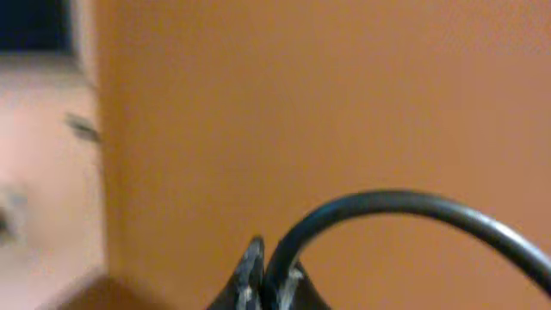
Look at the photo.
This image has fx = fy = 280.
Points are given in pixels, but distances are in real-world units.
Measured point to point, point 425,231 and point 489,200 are 7 cm apart.
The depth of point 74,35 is 40 cm.
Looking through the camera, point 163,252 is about 49 cm away.
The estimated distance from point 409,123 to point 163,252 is 44 cm.
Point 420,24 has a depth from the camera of 27 cm.
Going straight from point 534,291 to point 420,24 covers 29 cm.
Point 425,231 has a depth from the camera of 31 cm.
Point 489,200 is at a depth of 28 cm.
